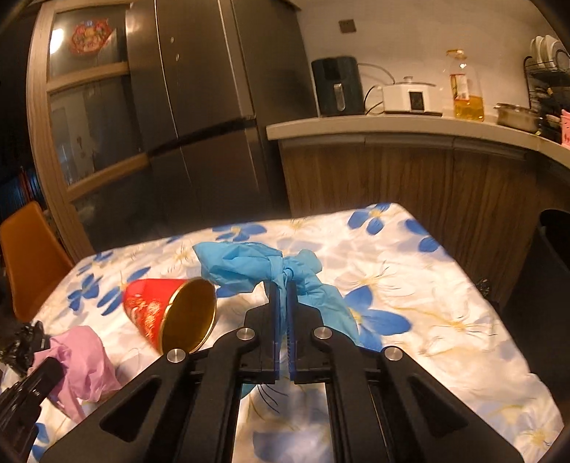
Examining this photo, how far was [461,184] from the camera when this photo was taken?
0.542 m

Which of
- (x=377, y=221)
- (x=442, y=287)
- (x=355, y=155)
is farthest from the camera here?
(x=355, y=155)

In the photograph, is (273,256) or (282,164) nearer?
(273,256)

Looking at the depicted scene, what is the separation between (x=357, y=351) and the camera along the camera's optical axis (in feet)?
0.220

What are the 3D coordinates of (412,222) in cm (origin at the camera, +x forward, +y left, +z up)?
(31.0, -19.7, 1.4)

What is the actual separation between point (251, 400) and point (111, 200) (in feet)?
3.980

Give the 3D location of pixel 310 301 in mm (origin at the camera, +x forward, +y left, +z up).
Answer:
(124, -14, -39)

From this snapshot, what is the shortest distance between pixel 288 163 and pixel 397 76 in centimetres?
77.1

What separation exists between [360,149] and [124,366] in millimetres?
763

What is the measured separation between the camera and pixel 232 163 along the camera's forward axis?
2.506ft

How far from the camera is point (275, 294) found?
107 millimetres

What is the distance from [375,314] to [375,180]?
0.594 meters

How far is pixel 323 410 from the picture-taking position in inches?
4.45

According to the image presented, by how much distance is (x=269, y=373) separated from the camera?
0.065 m

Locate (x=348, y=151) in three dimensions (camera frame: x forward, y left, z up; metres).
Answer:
(0.686, -0.208, 0.261)

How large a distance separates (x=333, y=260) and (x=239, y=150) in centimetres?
58.1

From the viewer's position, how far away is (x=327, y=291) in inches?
5.02

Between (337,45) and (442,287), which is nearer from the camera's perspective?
(442,287)

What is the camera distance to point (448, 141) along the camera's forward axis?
1.664 ft

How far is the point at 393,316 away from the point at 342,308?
0.315ft

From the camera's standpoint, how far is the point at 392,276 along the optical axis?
235 millimetres

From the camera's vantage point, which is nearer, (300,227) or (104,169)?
(300,227)

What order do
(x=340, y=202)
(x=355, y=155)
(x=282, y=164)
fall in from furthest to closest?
(x=282, y=164), (x=340, y=202), (x=355, y=155)
